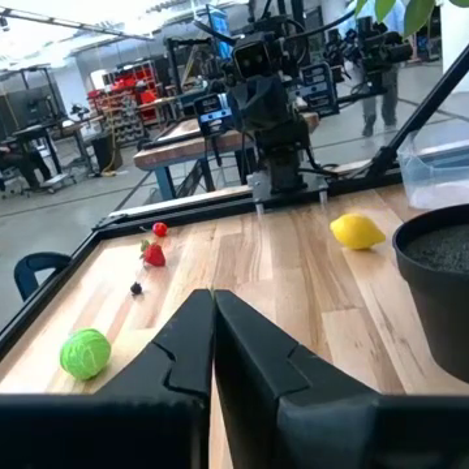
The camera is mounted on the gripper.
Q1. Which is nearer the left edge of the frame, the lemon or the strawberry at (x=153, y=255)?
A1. the strawberry

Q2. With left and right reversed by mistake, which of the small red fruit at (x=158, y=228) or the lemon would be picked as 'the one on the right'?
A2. the small red fruit

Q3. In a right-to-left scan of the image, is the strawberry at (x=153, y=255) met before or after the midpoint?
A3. after

